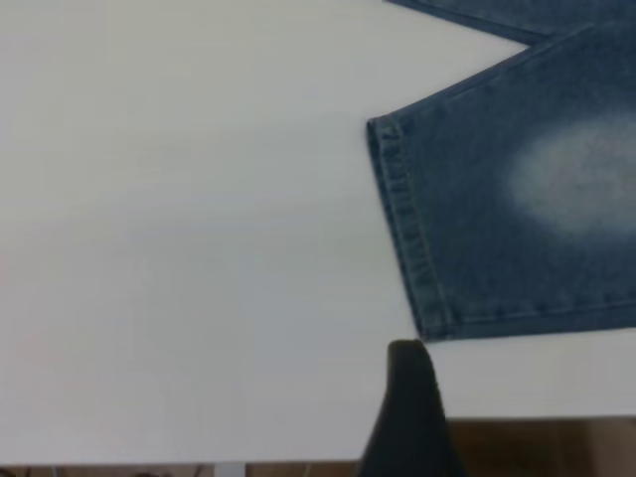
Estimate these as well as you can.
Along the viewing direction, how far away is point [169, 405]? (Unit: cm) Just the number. 39.8
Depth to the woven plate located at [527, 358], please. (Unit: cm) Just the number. not in view
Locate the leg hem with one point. [402, 224]
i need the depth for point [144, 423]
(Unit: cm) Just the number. 39.5
